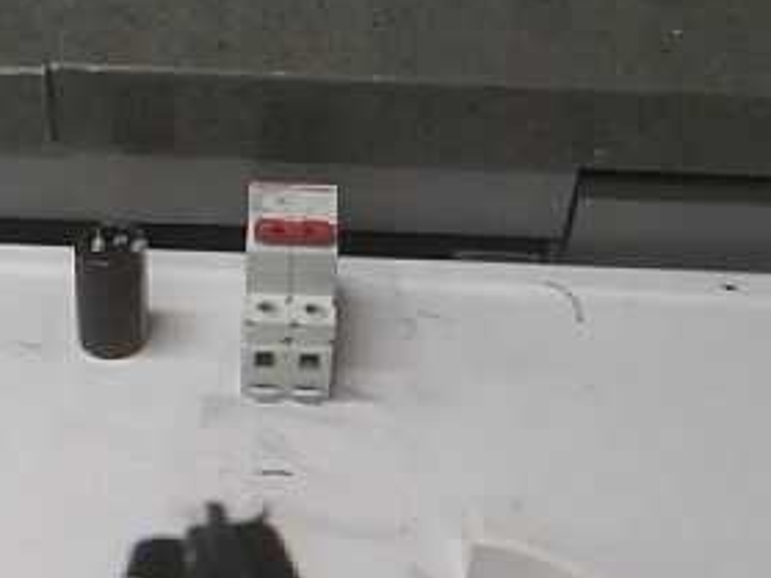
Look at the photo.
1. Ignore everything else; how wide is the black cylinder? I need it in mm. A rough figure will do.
28 mm
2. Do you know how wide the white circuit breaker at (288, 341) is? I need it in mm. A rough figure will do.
34 mm
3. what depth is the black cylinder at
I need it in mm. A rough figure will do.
536 mm
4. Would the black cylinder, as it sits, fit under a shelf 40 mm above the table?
no
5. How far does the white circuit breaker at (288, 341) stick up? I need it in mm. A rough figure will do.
70 mm
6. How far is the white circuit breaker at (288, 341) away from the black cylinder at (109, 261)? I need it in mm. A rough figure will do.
77 mm
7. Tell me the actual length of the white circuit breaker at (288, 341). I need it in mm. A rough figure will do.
84 mm
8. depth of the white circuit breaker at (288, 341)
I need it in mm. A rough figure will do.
524 mm
